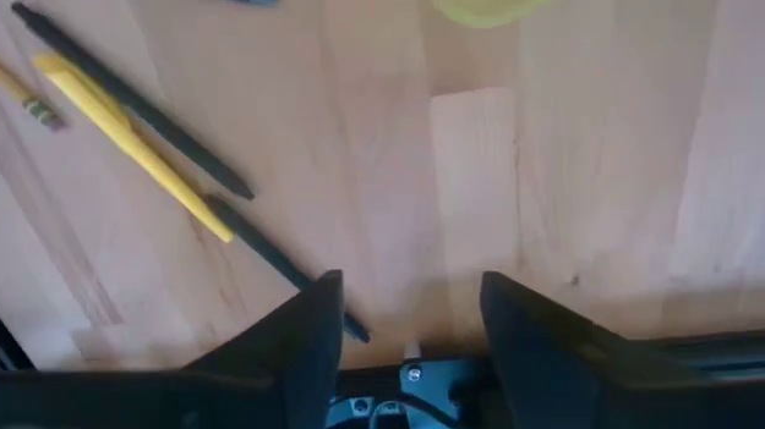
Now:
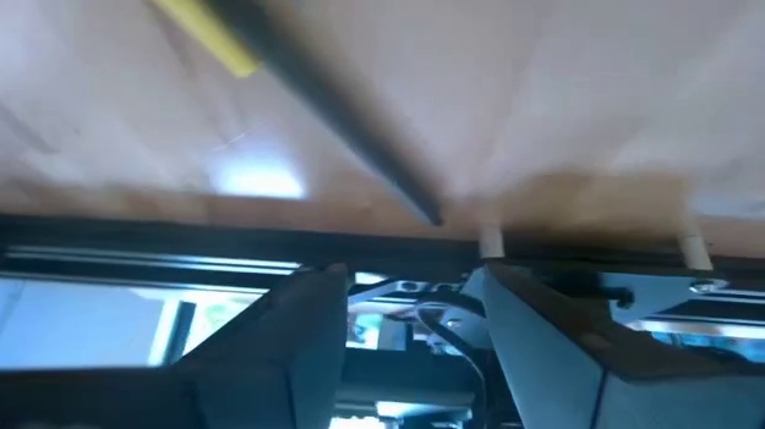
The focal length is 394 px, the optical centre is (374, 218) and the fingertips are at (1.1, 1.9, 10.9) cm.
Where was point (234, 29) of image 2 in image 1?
[222, 219]
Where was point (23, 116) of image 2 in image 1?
[114, 299]
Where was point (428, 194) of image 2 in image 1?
[351, 316]
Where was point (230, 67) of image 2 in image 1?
[221, 237]
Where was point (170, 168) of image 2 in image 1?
[191, 325]
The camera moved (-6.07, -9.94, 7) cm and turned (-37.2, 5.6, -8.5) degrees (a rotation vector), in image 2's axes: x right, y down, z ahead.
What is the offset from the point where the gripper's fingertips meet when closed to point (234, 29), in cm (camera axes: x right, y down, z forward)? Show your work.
Match in image 1: (222, 219)
Lens distortion: small
Without the rotation = (222, 219) rotated by (37.2, -5.6, 8.5) degrees = (148, -126)
Shift in y = -126 − 29 = -155 px
Pixels from centre = -126 − 218 = -344 px
Depth = (focal length × move down − pixels from centre × move ahead) / shift = (394 × (-9.94) − (-344) × 7) / (-155) = (-3916.36 − (-2408)) / (-155) = -1508.36 / (-155) = 9.7 cm
Right of the camera = (x − centre x) × depth / focal length = (234 − 374) × 9.7 / 394 = -3.4 cm
Down from the camera = (y − centre y) × depth / focal length = (29 − 218) × 9.7 / 394 = -4.7 cm
From the fingertips = (right, down, depth) − fingertips = (-3.4, -4.7, 9.7) − (1.1, 1.9, 10.9) = (-4.5, -6.6, -1.2) cm
Between the fingers? no
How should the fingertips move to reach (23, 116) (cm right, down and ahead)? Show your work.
Match in image 1: (114, 299)
Lens distortion: small
Without the rotation = (114, 299) rotated by (37.2, -5.6, 8.5) degrees = (26, -29)
Shift in y = -29 − 116 = -145 px
Pixels from centre = -29 − 218 = -247 px
Depth = (focal length × move down − pixels from centre × move ahead) / shift = (394 × (-9.94) − (-247) × 7) / (-145) = (-3916.36 − (-1729)) / (-145) = -2187.36 / (-145) = 15.1 cm
Right of the camera ≈ -13.6 cm
Down from the camera ≈ -4.0 cm
From the fingertips = (right, down, depth) − fingertips = (-13.6, -4.0, 15.1) − (1.1, 1.9, 10.9) = (-14.7, -5.9, 4.2) cm
Between the fingers? no
